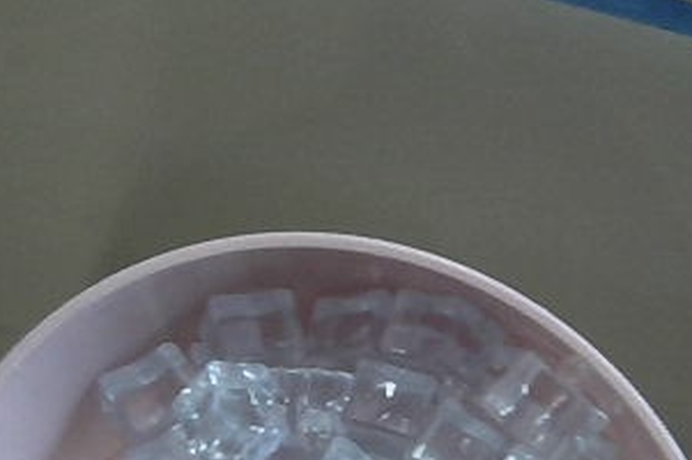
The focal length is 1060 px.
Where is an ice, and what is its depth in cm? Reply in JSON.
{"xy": [136, 394], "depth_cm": 29.8}
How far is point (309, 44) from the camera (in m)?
0.338
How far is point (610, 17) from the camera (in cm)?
32.8
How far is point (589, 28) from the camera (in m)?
0.328
